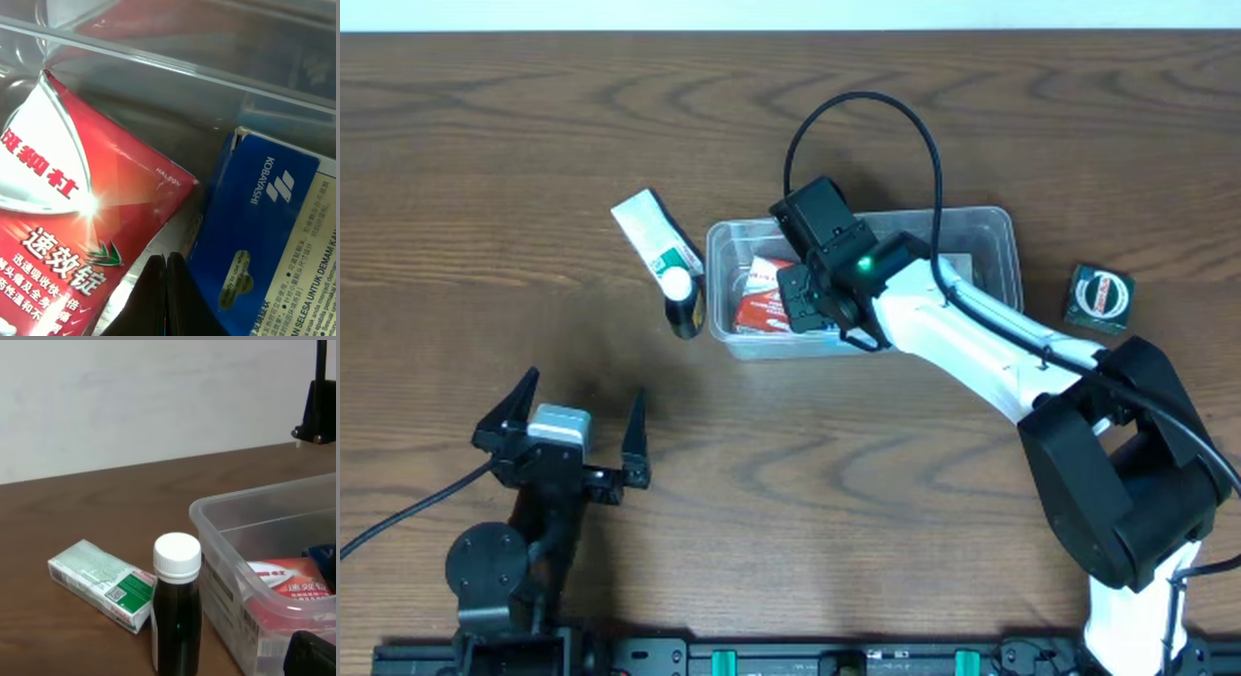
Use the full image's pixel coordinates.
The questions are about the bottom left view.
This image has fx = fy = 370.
the tub @ x=234, y=605 camera distance (mm)	266
the spot at x=200, y=458 observed depth (mm)	657
depth of the spot at x=1, y=574 (mm)	378
the spot at x=169, y=448 camera distance (mm)	640
real distance the tub @ x=234, y=605 to the spot at x=180, y=435 (mm)	414
front-most of the spot at x=203, y=550, the spot at x=213, y=345	spot at x=203, y=550
